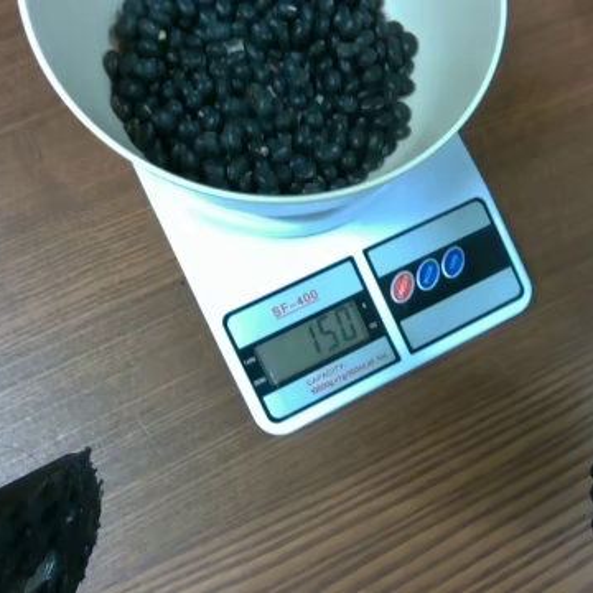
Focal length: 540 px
shift to point the fingers at the bean-filled bowl at (275, 101) (millimeters; use signs: + is left and up): [36, 46]
lateral gap from the fingertips to the display at (333, 331) (millimeters; use signs: + is left): 12
